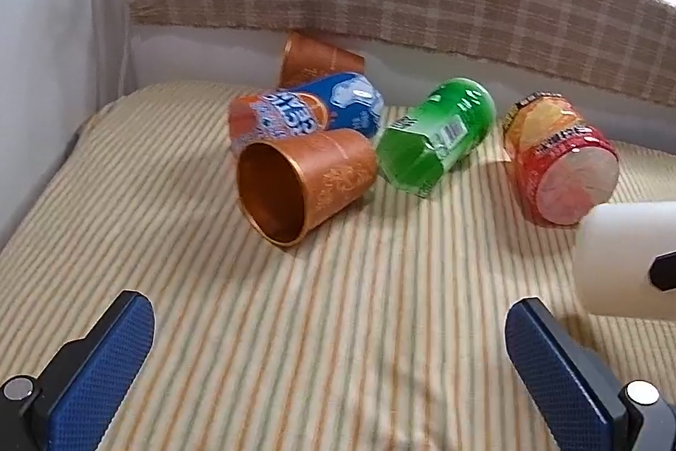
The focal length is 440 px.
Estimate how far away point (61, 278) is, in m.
0.252
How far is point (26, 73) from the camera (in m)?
0.331
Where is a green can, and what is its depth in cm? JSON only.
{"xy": [423, 146], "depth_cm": 32.1}
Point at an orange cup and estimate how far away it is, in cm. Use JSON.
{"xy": [274, 187], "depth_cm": 31.6}
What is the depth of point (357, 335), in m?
0.244
